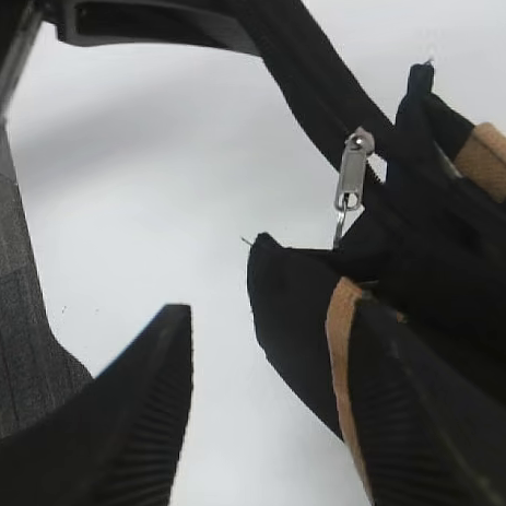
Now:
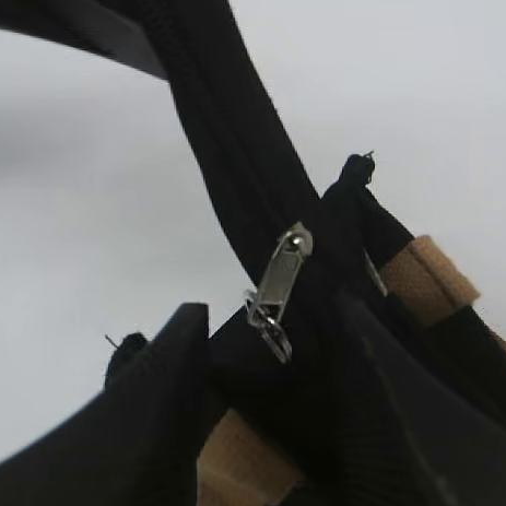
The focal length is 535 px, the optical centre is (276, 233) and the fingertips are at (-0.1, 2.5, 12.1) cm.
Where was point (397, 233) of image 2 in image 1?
[461, 125]
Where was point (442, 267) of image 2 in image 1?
[501, 146]
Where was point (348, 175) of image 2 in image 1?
[412, 84]
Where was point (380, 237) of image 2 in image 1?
[448, 131]
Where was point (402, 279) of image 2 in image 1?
[473, 164]
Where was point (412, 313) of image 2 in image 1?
[486, 192]
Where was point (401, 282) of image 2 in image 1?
[473, 167]
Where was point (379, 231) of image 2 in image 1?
[446, 126]
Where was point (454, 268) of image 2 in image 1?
out of view
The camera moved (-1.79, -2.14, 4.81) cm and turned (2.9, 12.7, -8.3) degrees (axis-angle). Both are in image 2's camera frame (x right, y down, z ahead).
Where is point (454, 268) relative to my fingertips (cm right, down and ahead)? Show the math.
Match in image 1: out of view, so can't triangulate
Depth by eye ~ 18.1 cm
Right of the camera = (x - centre x) * depth / focal length = (454 - 276) * 18.1 / 535 = 6.0 cm
Down from the camera = (y - centre y) * depth / focal length = (268 - 233) * 18.1 / 535 = 1.2 cm
From the fingertips = (right, down, depth) - fingertips = (6.0, 1.2, 18.1) - (-0.1, 2.5, 12.1) = (6.1, -1.3, 6.0) cm
Between the fingers? no
